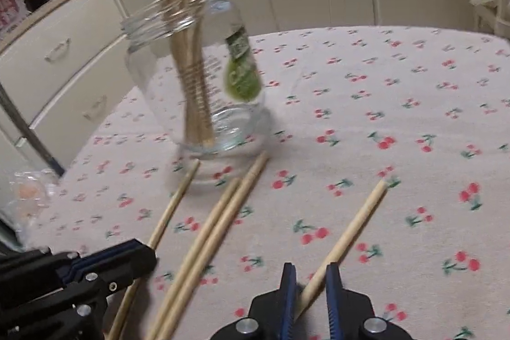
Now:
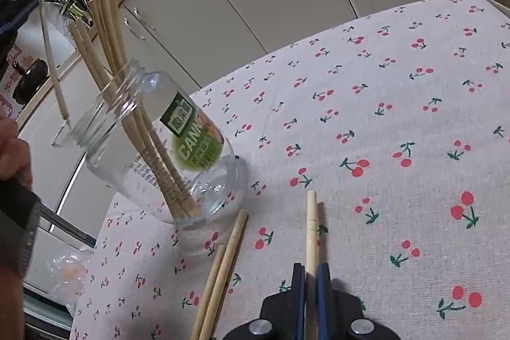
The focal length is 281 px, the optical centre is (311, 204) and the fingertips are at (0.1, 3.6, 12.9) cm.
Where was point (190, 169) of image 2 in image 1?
[232, 96]
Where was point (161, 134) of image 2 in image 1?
[209, 58]
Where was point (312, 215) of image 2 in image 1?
[337, 170]
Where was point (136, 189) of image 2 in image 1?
[160, 100]
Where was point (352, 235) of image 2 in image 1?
[373, 193]
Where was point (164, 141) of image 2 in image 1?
[213, 64]
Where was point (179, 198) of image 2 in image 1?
[200, 125]
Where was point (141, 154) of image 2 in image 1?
[181, 70]
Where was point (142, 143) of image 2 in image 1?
[188, 60]
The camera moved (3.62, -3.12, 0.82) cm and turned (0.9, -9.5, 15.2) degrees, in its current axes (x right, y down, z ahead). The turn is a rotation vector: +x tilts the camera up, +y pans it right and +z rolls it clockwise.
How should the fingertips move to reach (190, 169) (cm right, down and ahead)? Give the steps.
Same point in image 1: (232, 96)
Lens distortion: significant, but it mostly cancels in the depth
With the camera's turn undone = (232, 96) rotated by (-0.9, 9.5, -15.2) degrees = (257, 122)
Parallax in x = 257 - 190 = 67 px
Pixels from centre = 257 - 311 = -54 px
Depth = (focal length * move right - pixels from centre * move ahead) / parallax = (281 * 3.62 - (-54) * 0.82) / 67 = (1017.22 - (-44.28)) / 67 = 1061.5 / 67 = 15.8 cm
Right of the camera ≈ -7.4 cm
Down from the camera ≈ -2.2 cm
From the fingertips = (right, down, depth) - fingertips = (-7.4, -2.2, 15.8) - (0.1, 3.6, 12.9) = (-7.5, -5.8, 2.9) cm
Between the fingers? no
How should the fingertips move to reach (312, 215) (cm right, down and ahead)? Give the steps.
Same point in image 1: (337, 170)
Lens distortion: small
With the camera's turn undone = (337, 170) rotated by (-0.9, 9.5, -15.2) degrees = (375, 162)
Parallax in x = 375 - 312 = 63 px
Pixels from centre = 375 - 311 = 64 px
Depth = (focal length * move right - pixels from centre * move ahead) / parallax = (281 * 3.62 - 64 * 0.82) / 63 = (1017.22 - 52.48) / 63 = 964.74 / 63 = 15.3 cm
Right of the camera = (x - centre x) * depth / focal length = (312 - 311) * 15.3 / 281 = 0.1 cm
Down from the camera = (y - centre y) * depth / focal length = (215 - 204) * 15.3 / 281 = 0.6 cm
From the fingertips = (right, down, depth) - fingertips = (0.1, 0.6, 15.3) - (0.1, 3.6, 12.9) = (0.0, -3.0, 2.4) cm
Between the fingers? no
